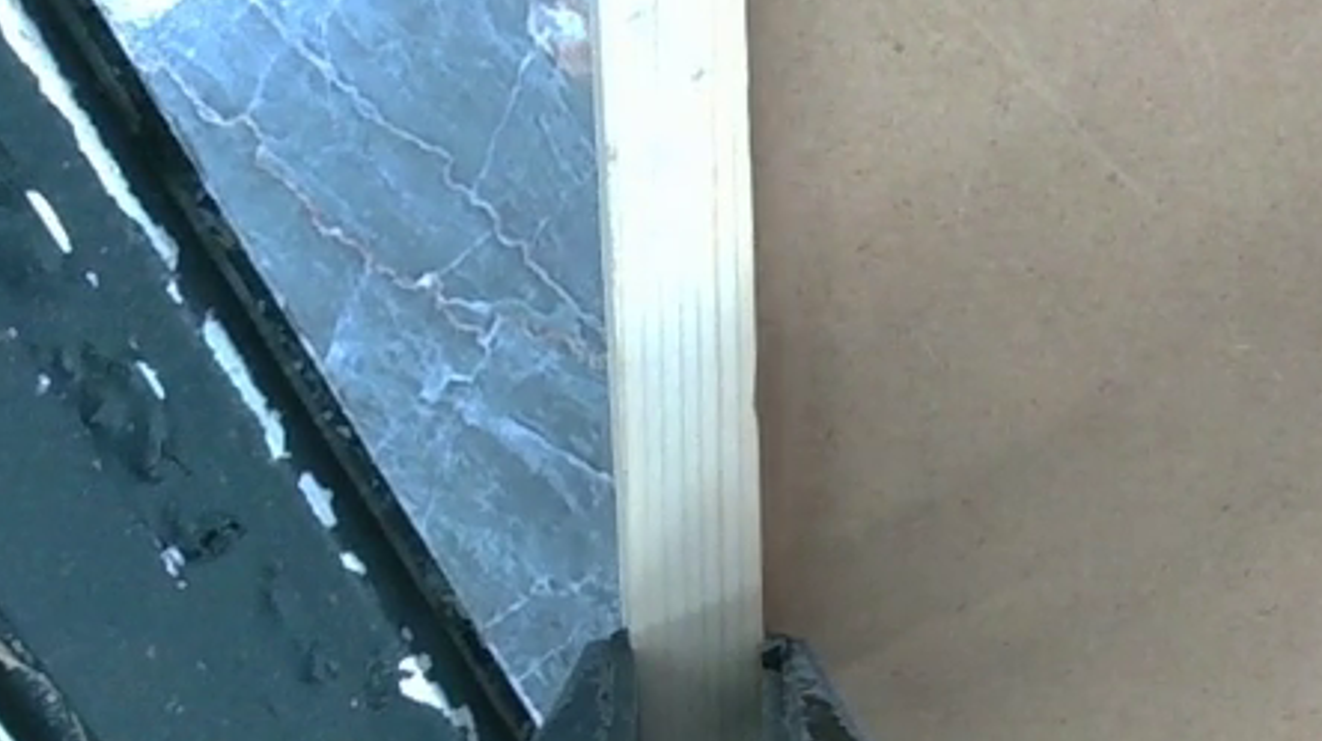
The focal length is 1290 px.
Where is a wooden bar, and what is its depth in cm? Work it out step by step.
Location: (671, 251)
Edges: (618, 521), (760, 513)
Size in pixels = √((760 − 618)² + (521 − 513)²) = 142 px
Real size ≈ 1.6 cm
Depth = focal length × real size / size in pixels = 1290 × 1.6 / 142 = 14.5 cm
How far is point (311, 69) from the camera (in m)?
0.138
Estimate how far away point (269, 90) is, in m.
0.138
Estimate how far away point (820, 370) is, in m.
0.148
